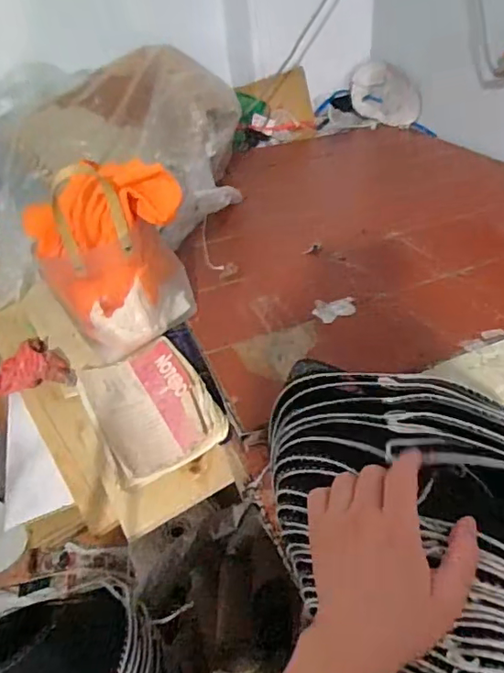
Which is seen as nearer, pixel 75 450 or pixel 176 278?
pixel 75 450

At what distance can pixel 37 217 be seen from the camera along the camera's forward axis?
2.186ft

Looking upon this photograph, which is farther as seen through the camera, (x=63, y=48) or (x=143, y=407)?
(x=63, y=48)

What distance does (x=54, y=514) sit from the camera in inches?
24.98

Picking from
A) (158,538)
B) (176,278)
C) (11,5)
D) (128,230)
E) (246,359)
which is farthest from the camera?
(11,5)

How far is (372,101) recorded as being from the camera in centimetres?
144.2

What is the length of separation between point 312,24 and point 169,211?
3.171 ft

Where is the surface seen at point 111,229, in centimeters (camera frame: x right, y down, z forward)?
(-16.7, -12.8, 62.1)

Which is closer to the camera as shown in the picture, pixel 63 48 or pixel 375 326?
pixel 375 326

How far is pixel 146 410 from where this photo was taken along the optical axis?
0.662 metres

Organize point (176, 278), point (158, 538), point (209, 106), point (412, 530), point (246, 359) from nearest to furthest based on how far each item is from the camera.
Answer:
1. point (412, 530)
2. point (246, 359)
3. point (176, 278)
4. point (209, 106)
5. point (158, 538)

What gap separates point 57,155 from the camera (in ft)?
3.163

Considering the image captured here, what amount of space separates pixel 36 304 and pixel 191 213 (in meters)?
0.308

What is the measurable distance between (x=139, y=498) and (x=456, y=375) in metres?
0.384

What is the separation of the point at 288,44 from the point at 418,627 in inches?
51.73

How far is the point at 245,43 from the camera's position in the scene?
130.2cm

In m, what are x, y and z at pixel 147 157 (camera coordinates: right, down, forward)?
(-0.188, -0.326, 0.939)

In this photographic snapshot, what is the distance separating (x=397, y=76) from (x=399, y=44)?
3.69 inches

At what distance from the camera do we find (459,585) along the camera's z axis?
1.105 ft

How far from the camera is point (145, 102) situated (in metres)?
0.992

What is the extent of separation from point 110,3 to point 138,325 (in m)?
1.165

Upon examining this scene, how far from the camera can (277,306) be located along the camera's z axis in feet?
2.427

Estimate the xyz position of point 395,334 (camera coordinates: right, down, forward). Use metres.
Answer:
(0.187, -0.004, 0.681)
